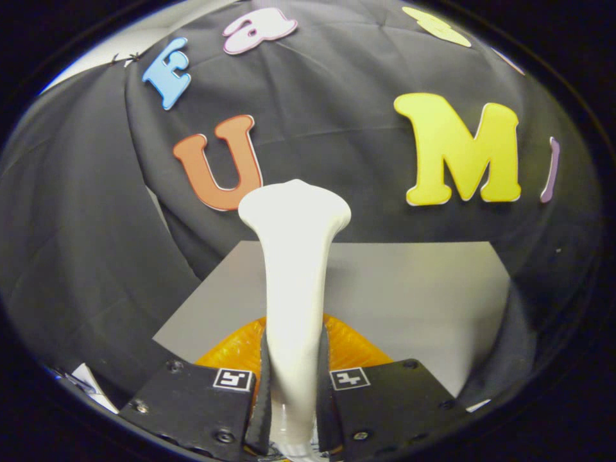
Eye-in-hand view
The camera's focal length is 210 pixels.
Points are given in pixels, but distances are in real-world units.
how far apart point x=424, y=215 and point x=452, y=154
around 188mm
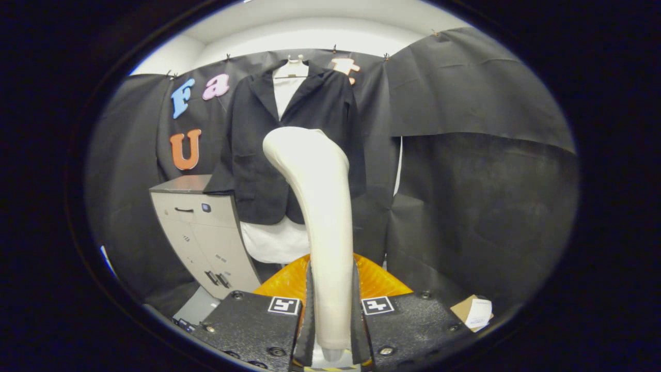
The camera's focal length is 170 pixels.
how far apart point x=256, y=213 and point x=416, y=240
around 827mm
